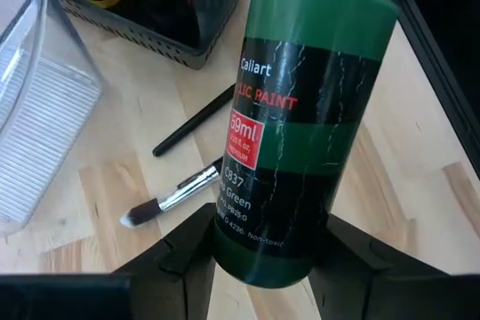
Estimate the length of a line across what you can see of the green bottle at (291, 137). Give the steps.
Actual span ≈ 3.2 cm
Endpoints: (228, 126), (350, 148)
Span in the image = √((350 - 228)² + (148 - 126)²) = 124 px
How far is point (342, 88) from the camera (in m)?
0.064
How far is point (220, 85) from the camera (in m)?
0.219
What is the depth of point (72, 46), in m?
0.224
